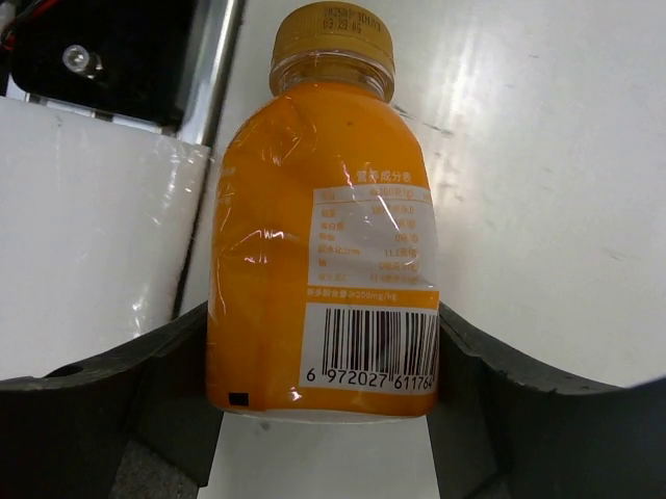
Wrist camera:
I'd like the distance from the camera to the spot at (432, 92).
6.2 inches.
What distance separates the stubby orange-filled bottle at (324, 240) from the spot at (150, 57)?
4.7 inches.
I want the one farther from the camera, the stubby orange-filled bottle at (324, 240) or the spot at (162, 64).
The spot at (162, 64).
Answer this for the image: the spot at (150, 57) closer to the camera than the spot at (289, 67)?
No.
